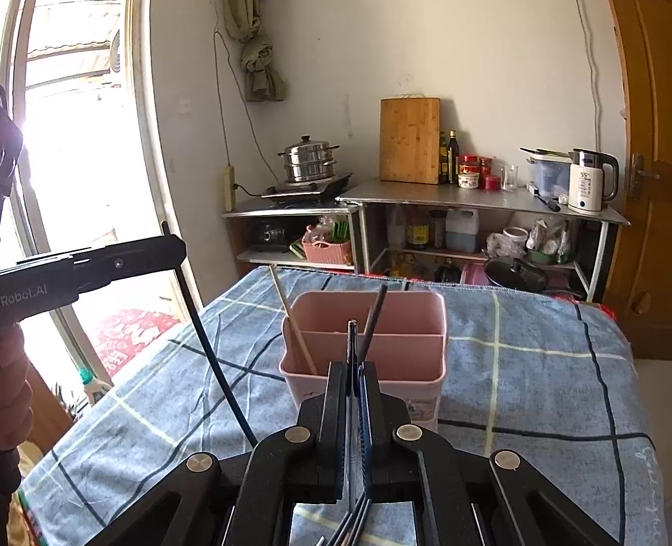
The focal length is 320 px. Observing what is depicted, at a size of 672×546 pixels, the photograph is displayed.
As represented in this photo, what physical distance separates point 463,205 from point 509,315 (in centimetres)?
72.0

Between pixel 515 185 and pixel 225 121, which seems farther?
pixel 225 121

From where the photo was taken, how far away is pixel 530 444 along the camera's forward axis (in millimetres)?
249

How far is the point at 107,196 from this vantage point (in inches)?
101.63

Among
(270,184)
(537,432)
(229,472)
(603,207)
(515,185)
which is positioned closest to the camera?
(229,472)

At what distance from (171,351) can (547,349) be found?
607 millimetres

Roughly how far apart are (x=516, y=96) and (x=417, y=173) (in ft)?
2.167

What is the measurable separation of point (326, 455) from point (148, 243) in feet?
0.427

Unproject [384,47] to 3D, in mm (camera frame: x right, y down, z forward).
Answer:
(231, -1168, 1305)

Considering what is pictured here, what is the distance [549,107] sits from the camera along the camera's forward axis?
1084 millimetres

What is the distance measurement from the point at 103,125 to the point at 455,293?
3416mm

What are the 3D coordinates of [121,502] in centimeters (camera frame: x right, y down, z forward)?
(-25.0, 25.4, 22.1)

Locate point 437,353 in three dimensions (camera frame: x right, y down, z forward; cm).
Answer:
(9.2, 7.2, 26.9)

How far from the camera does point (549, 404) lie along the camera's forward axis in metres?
0.285

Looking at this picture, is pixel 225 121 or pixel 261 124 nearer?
pixel 225 121

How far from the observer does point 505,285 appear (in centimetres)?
112.9

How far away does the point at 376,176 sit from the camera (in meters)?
1.637

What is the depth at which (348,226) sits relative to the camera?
4.558ft

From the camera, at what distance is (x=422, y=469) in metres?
0.062

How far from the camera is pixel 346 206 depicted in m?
1.275

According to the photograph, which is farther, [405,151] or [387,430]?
[405,151]

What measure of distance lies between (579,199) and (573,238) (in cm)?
42.8

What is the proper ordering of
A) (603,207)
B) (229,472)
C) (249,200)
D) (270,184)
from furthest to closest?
(270,184)
(249,200)
(603,207)
(229,472)
